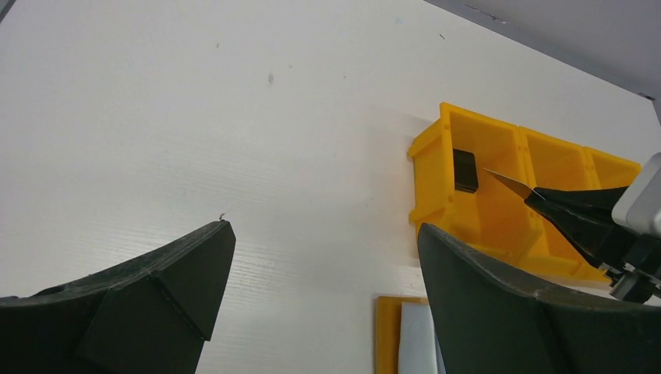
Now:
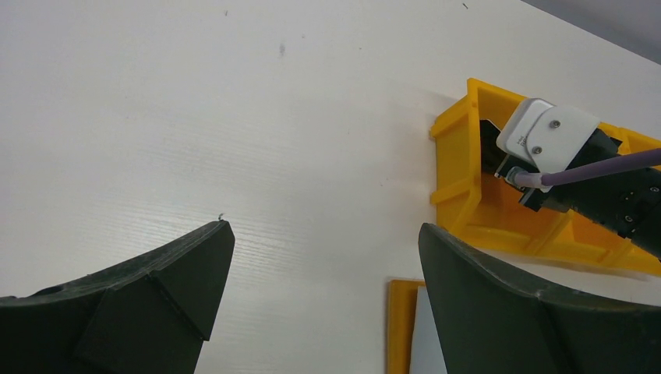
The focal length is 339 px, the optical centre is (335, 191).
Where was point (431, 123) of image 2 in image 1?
[409, 145]
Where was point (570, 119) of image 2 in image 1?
moved
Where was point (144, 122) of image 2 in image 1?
[137, 149]
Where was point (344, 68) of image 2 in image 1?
[327, 95]
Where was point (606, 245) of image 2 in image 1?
[576, 256]
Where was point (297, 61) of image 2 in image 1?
[282, 90]
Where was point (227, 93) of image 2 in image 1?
[216, 120]
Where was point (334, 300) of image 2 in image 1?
[322, 316]
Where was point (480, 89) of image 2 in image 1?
[452, 113]
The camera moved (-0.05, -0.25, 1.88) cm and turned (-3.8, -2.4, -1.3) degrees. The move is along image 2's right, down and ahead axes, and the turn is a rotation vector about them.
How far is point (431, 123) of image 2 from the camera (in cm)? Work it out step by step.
Same point in image 1: (409, 145)
Lens distortion: small
Corrected for the turn = (409, 145) rotated by (3.8, 2.4, 1.3) degrees = (426, 123)
Disparity in x = 426 - 431 = -5 px, too small to triangulate
Estimated depth: about 43.0 cm
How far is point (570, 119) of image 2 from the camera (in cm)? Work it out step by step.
Same point in image 1: it moved, so can't triangulate
Estimated depth: about 22.1 cm
